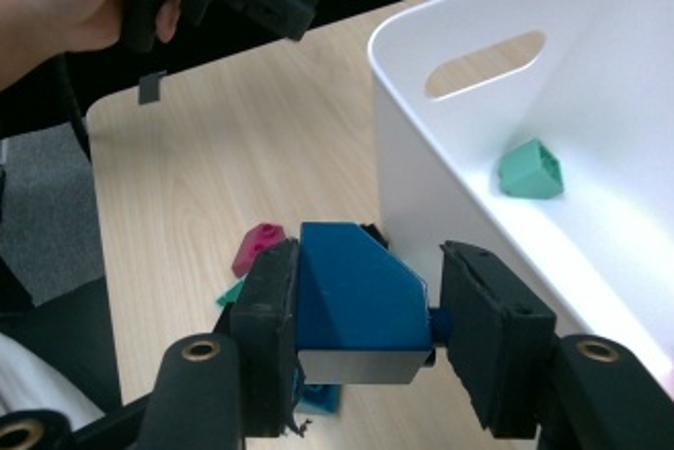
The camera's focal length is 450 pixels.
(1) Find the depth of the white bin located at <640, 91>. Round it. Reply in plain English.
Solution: Close to 11 inches.
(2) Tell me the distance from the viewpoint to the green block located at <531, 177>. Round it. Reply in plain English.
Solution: Maybe 12 inches.
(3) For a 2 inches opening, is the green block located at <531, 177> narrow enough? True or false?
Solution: True
